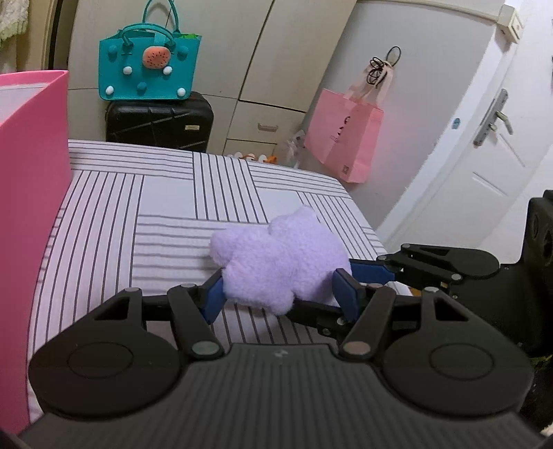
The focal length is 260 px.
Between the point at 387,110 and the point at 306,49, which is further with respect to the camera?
the point at 306,49

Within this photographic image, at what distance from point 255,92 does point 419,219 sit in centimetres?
79.7

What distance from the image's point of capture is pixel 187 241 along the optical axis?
20.2 centimetres

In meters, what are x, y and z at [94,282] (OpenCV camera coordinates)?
(-0.128, 0.048, 0.141)

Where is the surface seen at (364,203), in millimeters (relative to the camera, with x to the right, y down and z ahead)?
(287, -33, 833)

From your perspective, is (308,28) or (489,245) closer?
(308,28)

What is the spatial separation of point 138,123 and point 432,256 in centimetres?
77.4

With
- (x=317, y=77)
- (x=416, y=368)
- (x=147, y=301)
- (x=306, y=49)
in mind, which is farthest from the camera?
(x=317, y=77)

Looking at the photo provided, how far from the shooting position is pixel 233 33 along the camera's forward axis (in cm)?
75.5

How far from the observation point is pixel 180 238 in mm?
203

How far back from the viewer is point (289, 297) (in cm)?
14.9

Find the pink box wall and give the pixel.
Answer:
[31,193]

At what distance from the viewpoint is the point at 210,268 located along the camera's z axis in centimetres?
19.2

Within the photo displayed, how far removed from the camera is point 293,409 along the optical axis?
3.9 centimetres

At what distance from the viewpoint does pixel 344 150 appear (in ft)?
2.670

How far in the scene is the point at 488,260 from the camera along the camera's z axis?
0.141m

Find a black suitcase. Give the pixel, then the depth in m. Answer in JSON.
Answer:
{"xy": [159, 121], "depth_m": 0.676}

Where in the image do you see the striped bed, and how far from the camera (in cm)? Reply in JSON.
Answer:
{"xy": [166, 207], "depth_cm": 22.0}

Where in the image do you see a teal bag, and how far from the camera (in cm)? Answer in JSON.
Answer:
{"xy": [149, 69], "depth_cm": 58.1}

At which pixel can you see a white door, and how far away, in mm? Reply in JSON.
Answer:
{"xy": [484, 145], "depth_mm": 630}

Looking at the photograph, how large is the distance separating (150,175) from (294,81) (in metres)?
0.938

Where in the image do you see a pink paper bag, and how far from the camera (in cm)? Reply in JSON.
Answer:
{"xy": [345, 135], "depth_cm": 81.5}

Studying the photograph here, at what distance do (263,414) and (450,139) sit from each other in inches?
30.35
